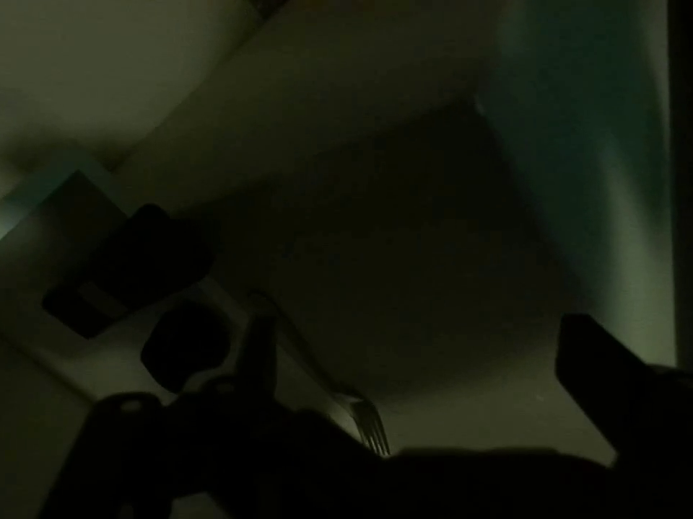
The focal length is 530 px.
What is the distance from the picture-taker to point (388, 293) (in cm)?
30.4

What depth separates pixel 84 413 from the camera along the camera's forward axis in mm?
637

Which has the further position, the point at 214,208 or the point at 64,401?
the point at 64,401

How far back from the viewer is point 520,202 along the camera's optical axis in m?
0.229

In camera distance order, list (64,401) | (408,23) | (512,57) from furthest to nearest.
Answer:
(64,401) > (408,23) > (512,57)

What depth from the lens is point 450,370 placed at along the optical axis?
1.101 feet

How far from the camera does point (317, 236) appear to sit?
0.290 meters

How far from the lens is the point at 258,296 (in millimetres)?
345

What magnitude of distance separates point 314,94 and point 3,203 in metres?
0.175

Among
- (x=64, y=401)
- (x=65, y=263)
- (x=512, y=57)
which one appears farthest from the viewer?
(x=64, y=401)

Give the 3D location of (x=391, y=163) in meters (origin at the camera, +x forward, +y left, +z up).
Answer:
(0.238, -0.020, 0.043)

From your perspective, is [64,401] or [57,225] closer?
[57,225]

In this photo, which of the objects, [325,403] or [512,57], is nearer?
[512,57]

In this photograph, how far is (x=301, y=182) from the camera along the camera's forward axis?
26.6 centimetres

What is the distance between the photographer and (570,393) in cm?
15.5

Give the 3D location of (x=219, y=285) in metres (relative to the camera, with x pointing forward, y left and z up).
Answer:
(0.355, 0.086, -0.017)

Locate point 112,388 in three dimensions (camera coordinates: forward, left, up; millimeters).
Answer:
(571, 258, -142)

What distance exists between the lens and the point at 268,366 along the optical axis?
134 mm

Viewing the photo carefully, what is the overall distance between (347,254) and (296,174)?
55 mm

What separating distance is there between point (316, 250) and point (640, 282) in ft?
0.677

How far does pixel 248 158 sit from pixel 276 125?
2.7cm

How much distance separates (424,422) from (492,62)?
271mm

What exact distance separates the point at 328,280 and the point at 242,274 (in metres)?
0.062
